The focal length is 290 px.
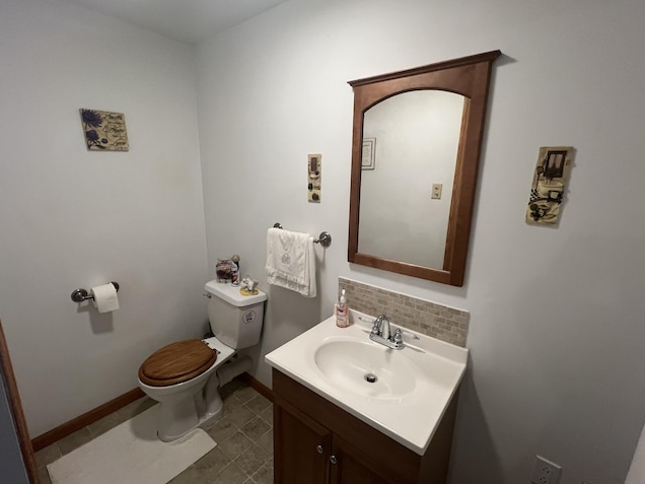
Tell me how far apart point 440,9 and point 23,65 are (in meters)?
1.86

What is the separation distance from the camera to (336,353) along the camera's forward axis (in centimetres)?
129

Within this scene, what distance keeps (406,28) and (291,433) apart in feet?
5.46

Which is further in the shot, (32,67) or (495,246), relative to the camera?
(32,67)

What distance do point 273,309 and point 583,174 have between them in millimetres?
1619

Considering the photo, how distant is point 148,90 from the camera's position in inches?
70.0

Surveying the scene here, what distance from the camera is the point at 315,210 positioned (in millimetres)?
1510

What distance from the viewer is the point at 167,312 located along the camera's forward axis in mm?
2090

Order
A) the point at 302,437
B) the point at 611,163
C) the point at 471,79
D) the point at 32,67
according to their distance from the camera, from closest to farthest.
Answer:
the point at 611,163, the point at 471,79, the point at 302,437, the point at 32,67

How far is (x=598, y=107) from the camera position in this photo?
0.82m

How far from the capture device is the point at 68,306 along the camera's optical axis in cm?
164

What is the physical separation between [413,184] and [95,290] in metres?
1.82

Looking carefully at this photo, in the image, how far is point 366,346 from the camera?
4.18 feet

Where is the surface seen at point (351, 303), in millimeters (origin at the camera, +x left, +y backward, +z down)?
(-143, -1434, 307)

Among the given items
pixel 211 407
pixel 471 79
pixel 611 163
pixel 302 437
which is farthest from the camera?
pixel 211 407

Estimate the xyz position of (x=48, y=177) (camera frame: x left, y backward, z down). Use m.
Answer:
(1.42, -1.50, -0.34)

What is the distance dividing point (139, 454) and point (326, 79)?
7.32 ft

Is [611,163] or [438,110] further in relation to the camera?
[438,110]

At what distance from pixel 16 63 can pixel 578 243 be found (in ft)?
7.89

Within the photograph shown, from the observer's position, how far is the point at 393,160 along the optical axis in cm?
121

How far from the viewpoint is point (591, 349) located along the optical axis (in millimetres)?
911

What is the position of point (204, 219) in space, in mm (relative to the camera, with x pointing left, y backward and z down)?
(900, -2201, -169)
